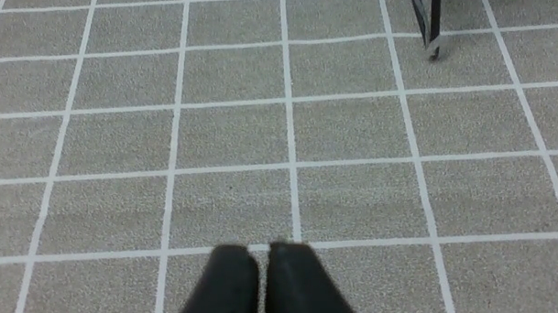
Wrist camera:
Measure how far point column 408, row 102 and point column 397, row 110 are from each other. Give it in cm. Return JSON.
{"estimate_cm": 0.7}
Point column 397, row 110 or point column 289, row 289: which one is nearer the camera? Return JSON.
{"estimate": "point column 289, row 289"}
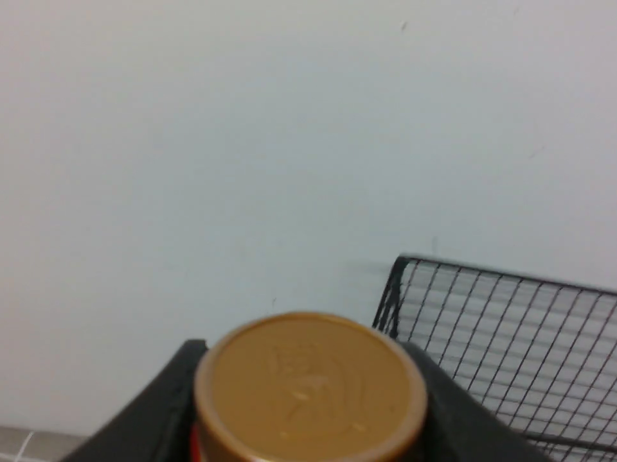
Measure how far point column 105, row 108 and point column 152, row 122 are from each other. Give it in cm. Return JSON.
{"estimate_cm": 2.9}
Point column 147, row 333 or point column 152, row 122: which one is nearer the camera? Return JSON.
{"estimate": "point column 152, row 122"}
